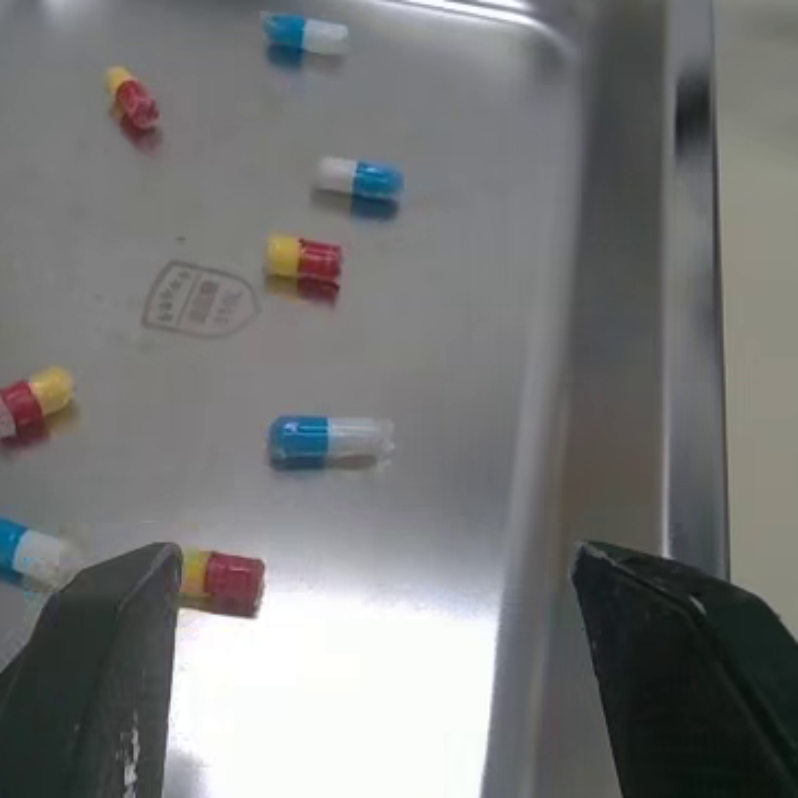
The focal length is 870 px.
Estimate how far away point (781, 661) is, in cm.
7.0
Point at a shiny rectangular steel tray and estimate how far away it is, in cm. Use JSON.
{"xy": [388, 755], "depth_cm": 13.1}
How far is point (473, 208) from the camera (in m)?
0.201
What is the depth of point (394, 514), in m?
0.155
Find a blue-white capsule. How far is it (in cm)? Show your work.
Location: (364, 180)
Edges: (315, 173), (402, 184)
Span in the image = √((402 − 315)² + (184 − 173)²) = 88 px
Real span ≈ 2.0 cm
Distance from the camera = focal length × real span / span in the image = 870 × 2.0 / 88 = 19.8 cm
